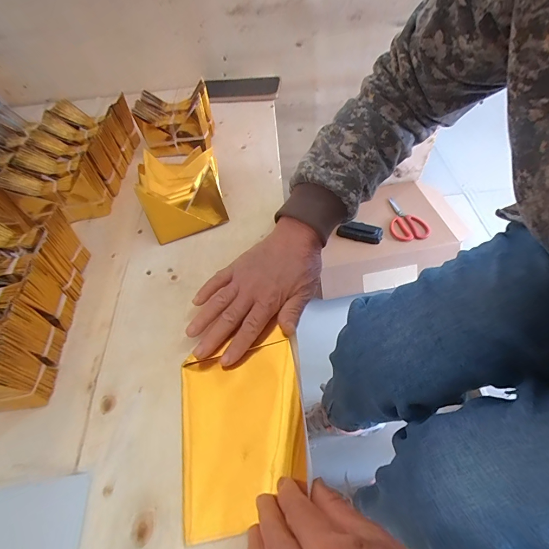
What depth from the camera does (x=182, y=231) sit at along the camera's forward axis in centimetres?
41.4

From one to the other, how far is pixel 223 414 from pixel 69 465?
0.439ft

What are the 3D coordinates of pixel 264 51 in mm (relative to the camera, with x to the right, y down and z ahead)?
(-19, -443, 640)

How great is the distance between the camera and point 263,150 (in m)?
0.525

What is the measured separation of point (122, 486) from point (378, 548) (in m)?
0.200

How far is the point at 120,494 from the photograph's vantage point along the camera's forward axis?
25.9 centimetres

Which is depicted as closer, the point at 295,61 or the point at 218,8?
the point at 218,8

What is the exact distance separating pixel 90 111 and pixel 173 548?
0.860 metres

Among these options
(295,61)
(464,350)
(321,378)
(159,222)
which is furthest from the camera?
(321,378)

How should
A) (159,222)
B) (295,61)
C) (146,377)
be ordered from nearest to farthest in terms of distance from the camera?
(146,377)
(159,222)
(295,61)

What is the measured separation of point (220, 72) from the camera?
2.181 feet

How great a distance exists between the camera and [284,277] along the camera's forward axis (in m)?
0.319

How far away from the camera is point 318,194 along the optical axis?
33.4 centimetres

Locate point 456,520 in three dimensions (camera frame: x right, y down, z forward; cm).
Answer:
(11.3, 15.2, 19.7)

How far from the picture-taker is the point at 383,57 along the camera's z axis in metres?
0.332

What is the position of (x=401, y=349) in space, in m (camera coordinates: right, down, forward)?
(0.104, 0.061, 0.261)

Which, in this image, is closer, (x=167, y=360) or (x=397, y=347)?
(x=397, y=347)

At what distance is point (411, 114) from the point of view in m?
0.335

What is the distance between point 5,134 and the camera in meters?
0.502

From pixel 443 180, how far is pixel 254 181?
80.8 cm

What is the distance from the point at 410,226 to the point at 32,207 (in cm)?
78.0

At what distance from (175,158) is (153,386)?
1.251ft

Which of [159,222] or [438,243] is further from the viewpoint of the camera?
[438,243]
